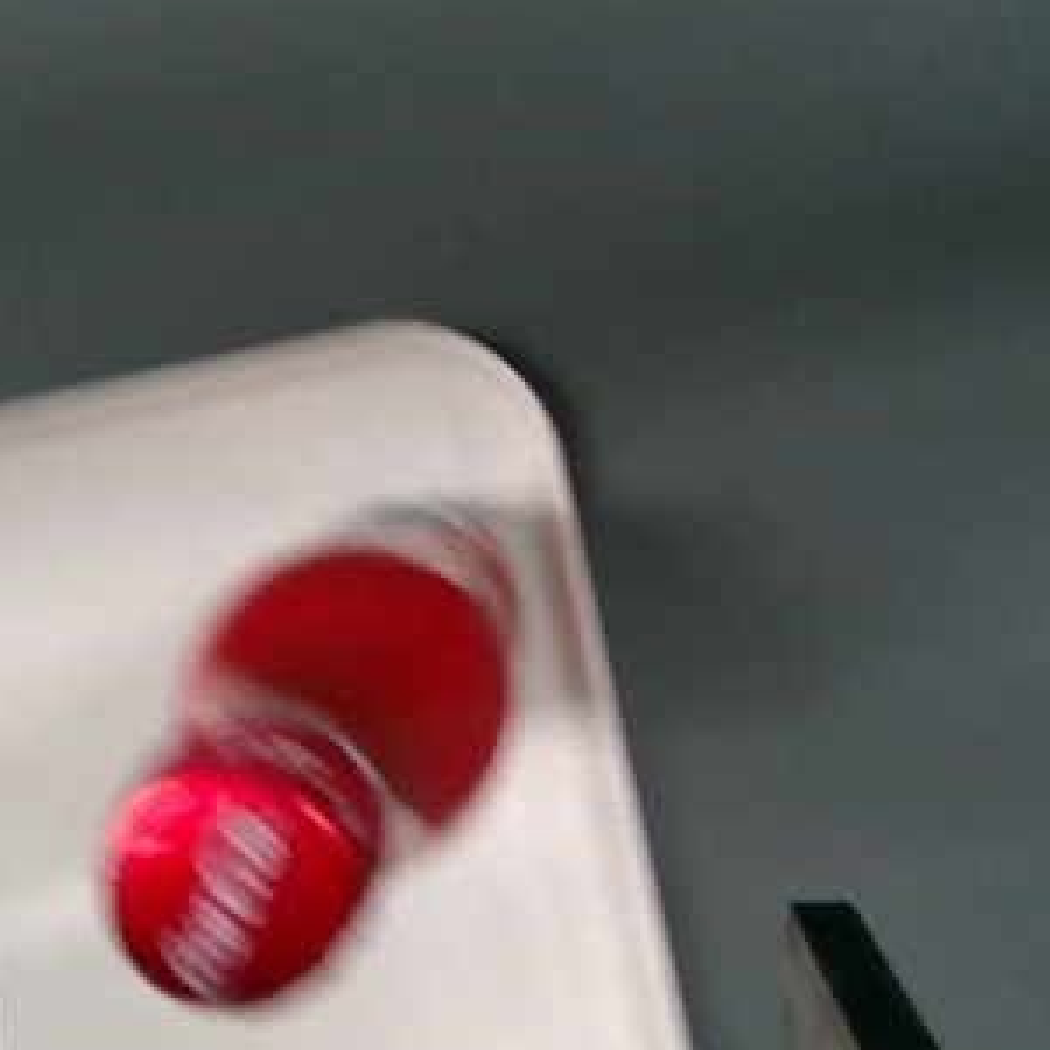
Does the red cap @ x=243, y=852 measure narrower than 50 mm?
Yes
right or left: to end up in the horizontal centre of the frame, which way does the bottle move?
right
